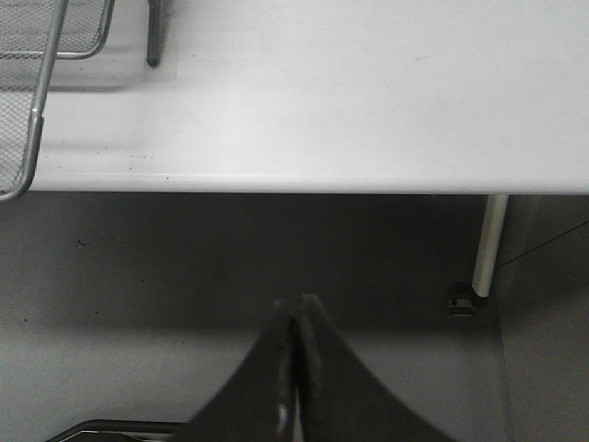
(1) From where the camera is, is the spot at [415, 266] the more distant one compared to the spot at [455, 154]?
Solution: yes
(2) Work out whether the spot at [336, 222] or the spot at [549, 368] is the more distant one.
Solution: spot at [336, 222]
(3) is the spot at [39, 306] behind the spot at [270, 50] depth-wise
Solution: yes
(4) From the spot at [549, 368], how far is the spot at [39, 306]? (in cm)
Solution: 111.7
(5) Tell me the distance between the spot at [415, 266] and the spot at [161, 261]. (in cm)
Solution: 64.5
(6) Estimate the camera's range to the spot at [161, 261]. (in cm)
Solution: 116.2
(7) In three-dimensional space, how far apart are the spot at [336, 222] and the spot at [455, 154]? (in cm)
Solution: 80.1
